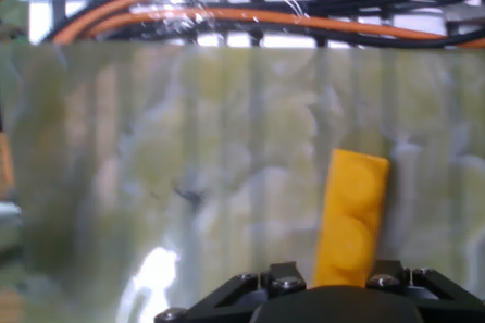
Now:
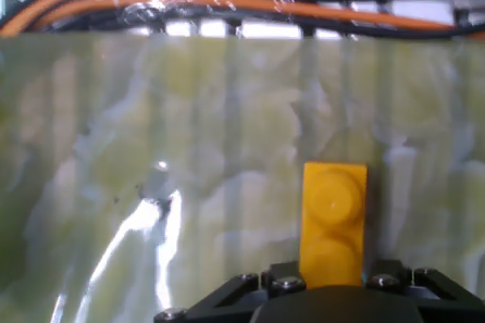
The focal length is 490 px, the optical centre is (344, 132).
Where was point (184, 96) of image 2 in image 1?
[214, 100]
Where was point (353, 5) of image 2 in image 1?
[360, 20]
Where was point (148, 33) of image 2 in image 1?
[182, 43]
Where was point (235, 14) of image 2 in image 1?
[258, 27]
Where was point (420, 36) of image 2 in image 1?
[419, 46]
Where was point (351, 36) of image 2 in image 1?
[359, 46]
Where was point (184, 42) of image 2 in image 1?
[214, 52]
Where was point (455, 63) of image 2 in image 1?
[449, 69]
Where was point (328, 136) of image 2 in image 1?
[341, 134]
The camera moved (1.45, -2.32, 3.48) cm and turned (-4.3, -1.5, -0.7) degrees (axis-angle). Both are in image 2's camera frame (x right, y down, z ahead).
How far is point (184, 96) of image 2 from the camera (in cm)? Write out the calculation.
Same point in image 1: (214, 100)
Lens distortion: small
Corrected for the turn = (214, 100) rotated by (4.3, 1.5, 0.7) degrees = (227, 62)
Parallax in x = 227 − 184 = 43 px
Pixels from centre = 227 − 344 = -117 px
Depth = (focal length × move right − pixels from centre × move ahead) / parallax = (490 × 1.45 − (-117) × 3.48) / 43 = (710.5 − (-407.16)) / 43 = 1117.66 / 43 = 26.0 cm
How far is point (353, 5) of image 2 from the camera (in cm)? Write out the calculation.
Same point in image 1: (360, 20)
Lens distortion: small
Corrected for the turn = (360, 20) rotated by (4.3, 1.5, 0.7) degrees = (375, -19)
Parallax in y = -19 − 5 = -24 px
Pixels from centre = -19 − 132 = -151 px
Depth = (focal length × move down − pixels from centre × move ahead) / parallax = (490 × (-2.32) − (-151) × 3.48) / (-24) = (-1136.8 − (-525.48)) / (-24) = -611.32 / (-24) = 25.5 cm
